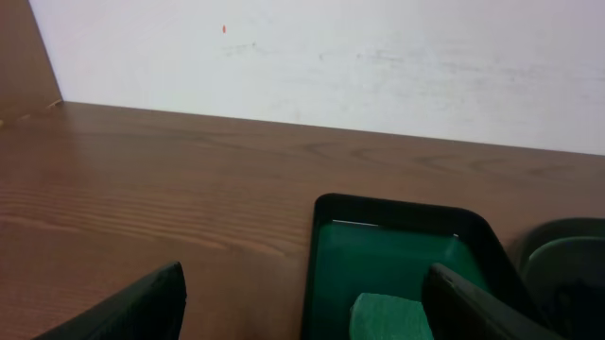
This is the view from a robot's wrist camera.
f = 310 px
Okay, the surface at (381, 317) versus the surface at (214, 107): which one's closer to the camera?
[A] the surface at (214, 107)
[B] the surface at (381, 317)
-> B
How far is the surface at (1, 185) from where the picture was taken?
[A] 31.2 in
[B] 15.4 in
[C] 63.0 in
[D] 127.4 in
-> B
What's the distance to the surface at (207, 150) from the camera position?
[A] 42.0 in
[B] 20.1 in
-> B
Quick one: depth of the surface at (292, 262)?
[A] 12.5 in
[B] 7.8 in
-> A
Looking at this photo, what's the depth of the surface at (34, 259)?
[A] 4.0 in
[B] 8.2 in
[C] 5.8 in
[D] 11.7 in
-> D
what depth is the surface at (29, 251) at
[A] 1.4 in
[B] 2.8 in
[C] 5.8 in
[D] 12.0 in
-> D
Please compute the straight-line distance between the surface at (292, 262) and the surface at (1, 185).
[A] 8.1 in
[B] 4.3 in
[C] 2.3 in
[D] 15.4 in
-> D
